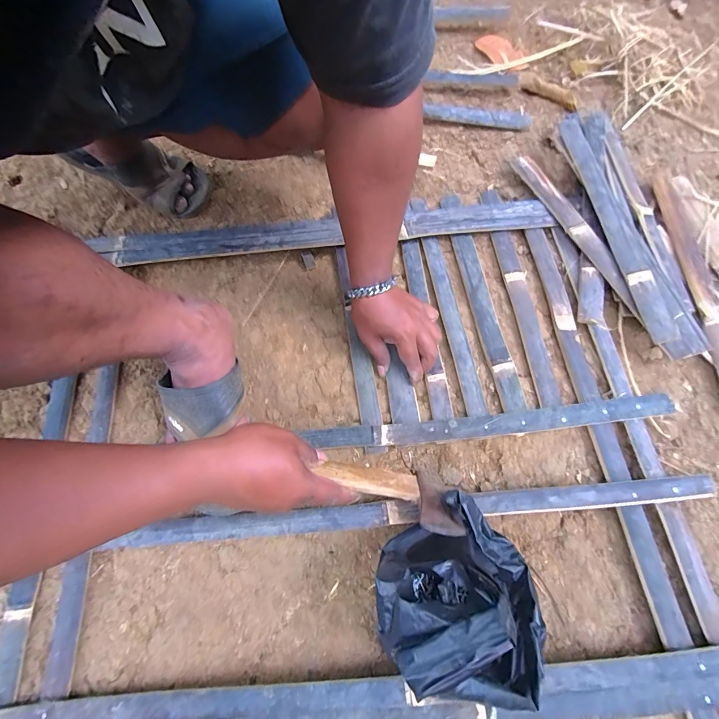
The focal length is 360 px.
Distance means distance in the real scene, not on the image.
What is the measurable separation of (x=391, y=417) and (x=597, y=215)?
439mm

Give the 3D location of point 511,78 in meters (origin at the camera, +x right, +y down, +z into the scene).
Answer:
(0.300, -0.555, 0.705)

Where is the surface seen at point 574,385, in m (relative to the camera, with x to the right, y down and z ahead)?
(0.291, 0.035, 0.484)

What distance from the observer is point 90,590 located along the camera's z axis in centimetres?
41.0

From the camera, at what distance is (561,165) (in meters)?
0.634

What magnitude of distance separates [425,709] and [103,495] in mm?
362

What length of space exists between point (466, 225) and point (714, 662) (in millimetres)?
585

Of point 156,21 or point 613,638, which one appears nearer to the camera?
point 156,21

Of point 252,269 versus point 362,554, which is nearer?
point 362,554

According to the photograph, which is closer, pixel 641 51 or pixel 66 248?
pixel 66 248

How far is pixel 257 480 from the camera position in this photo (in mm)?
307

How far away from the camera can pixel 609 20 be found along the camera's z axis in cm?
72.9

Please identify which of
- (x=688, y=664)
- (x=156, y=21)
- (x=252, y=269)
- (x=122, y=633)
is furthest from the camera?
(x=252, y=269)

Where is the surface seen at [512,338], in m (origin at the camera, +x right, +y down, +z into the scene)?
(0.221, -0.031, 0.515)

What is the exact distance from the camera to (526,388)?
485mm

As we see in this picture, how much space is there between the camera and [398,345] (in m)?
0.454

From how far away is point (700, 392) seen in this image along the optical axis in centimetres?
47.2

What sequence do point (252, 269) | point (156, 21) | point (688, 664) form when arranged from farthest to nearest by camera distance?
1. point (252, 269)
2. point (688, 664)
3. point (156, 21)

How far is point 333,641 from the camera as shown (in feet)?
1.297

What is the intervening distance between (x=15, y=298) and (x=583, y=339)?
0.615m

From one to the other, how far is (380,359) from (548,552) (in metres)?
0.308

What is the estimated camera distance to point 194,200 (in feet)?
2.022

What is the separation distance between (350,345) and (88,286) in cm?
30.9
